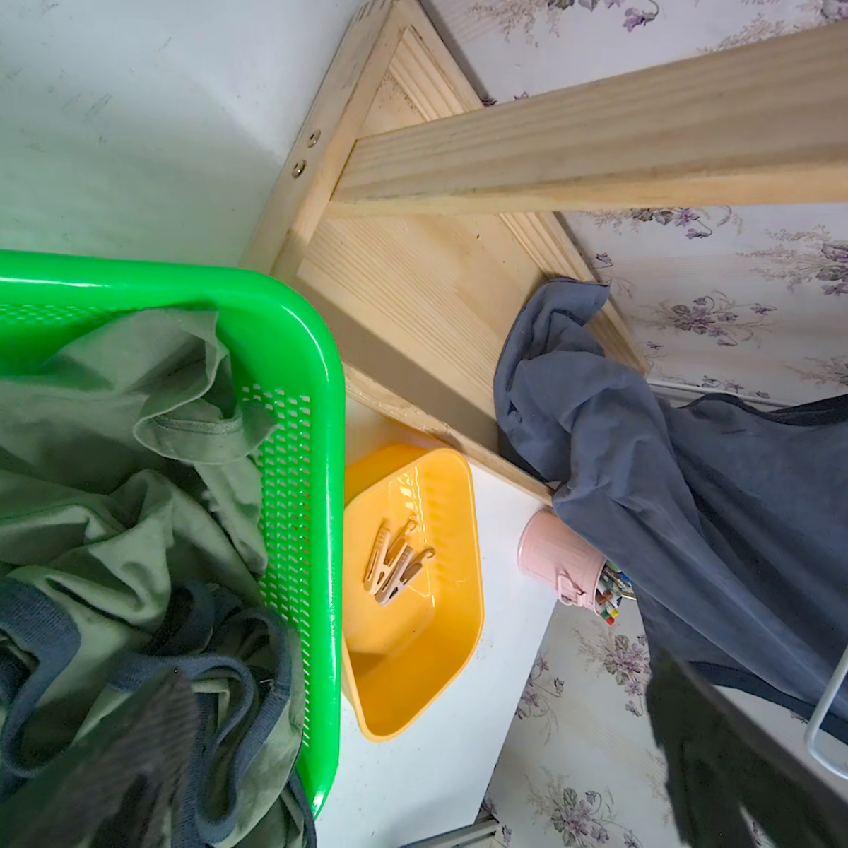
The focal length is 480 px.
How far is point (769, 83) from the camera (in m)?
0.145
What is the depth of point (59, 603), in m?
0.220
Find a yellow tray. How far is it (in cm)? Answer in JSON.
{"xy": [408, 649], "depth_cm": 51.1}
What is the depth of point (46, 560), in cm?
24.1
